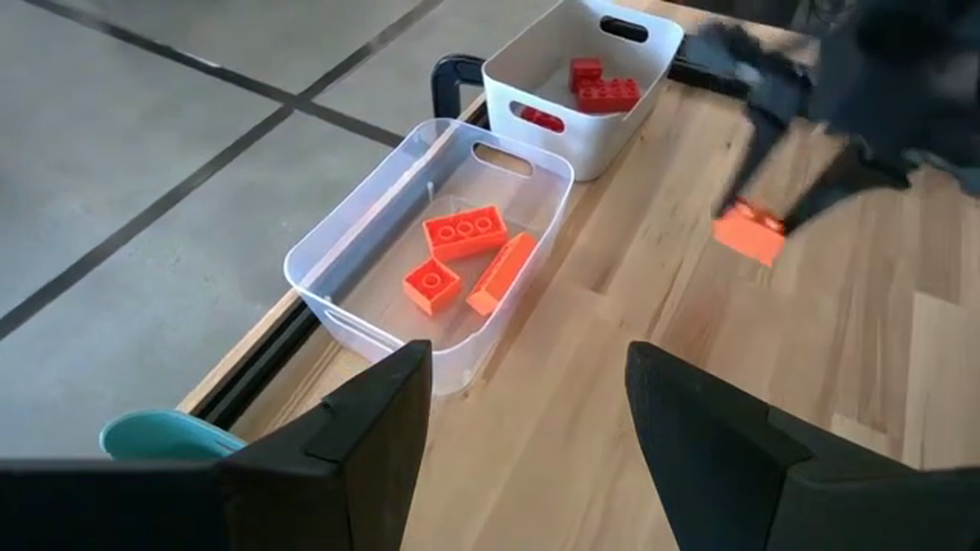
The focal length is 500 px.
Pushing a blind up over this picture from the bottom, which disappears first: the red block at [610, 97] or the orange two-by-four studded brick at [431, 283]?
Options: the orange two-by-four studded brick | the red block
the orange two-by-four studded brick
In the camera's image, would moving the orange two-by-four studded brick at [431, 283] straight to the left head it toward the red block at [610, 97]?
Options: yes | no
no
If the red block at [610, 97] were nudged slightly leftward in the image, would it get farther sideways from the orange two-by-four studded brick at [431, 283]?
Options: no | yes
no
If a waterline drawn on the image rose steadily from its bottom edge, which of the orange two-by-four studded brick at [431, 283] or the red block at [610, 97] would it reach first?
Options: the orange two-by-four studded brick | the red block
the orange two-by-four studded brick
